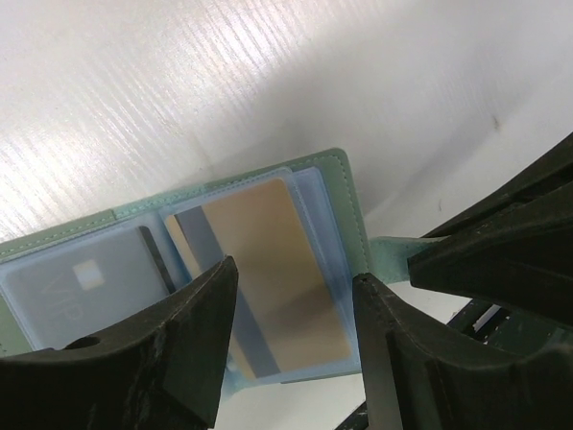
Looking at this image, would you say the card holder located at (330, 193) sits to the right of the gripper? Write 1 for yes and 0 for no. 1
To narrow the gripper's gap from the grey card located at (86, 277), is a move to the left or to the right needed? left
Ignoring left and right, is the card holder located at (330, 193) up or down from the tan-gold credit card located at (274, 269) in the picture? up
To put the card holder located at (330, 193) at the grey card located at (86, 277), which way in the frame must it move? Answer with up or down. down
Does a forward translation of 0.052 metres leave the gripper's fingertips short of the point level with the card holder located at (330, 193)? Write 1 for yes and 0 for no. 0
